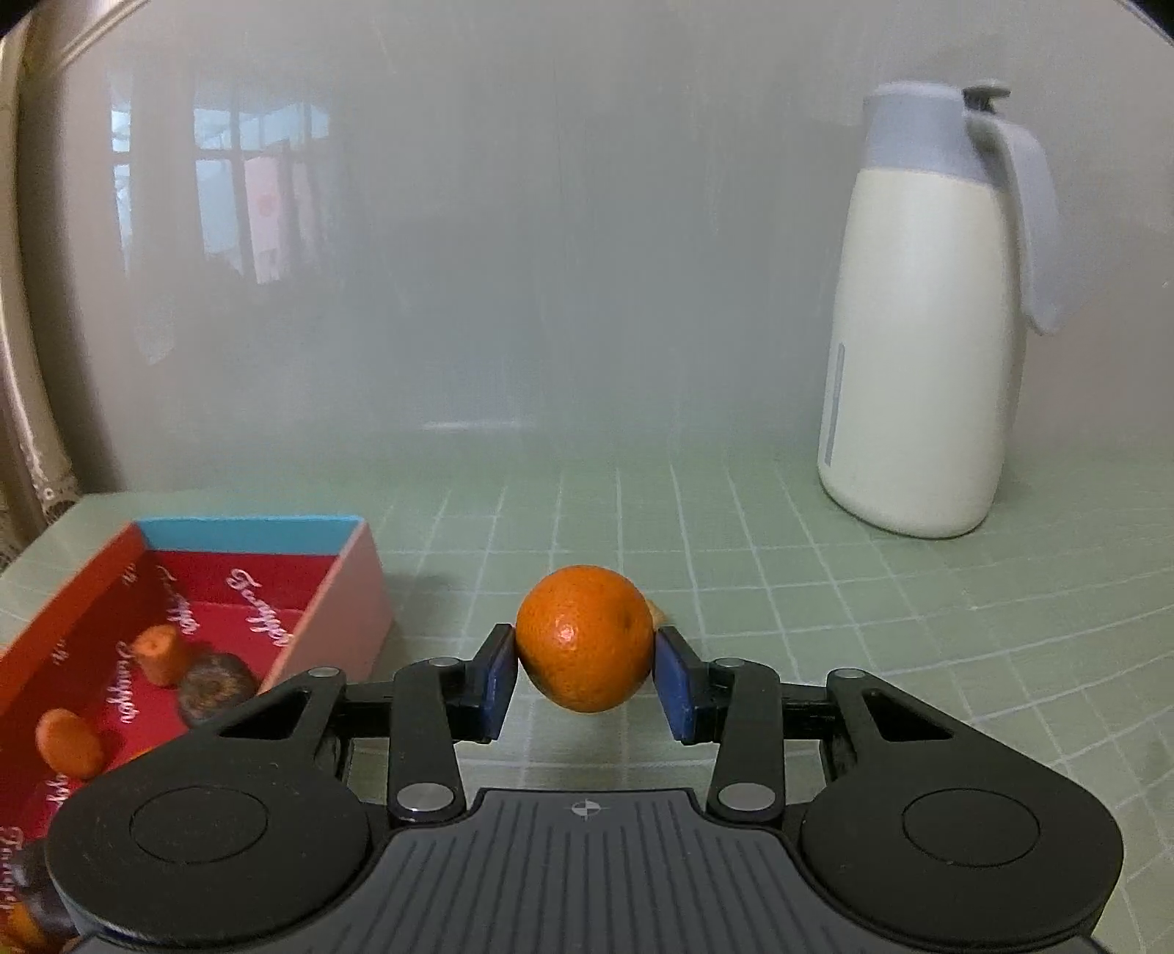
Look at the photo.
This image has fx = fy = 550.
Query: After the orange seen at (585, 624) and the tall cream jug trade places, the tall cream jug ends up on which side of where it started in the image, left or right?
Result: Left.
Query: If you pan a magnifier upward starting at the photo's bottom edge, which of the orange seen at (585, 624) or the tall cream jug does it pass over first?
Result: The orange.
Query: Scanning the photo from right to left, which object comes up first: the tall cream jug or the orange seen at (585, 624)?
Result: The tall cream jug.
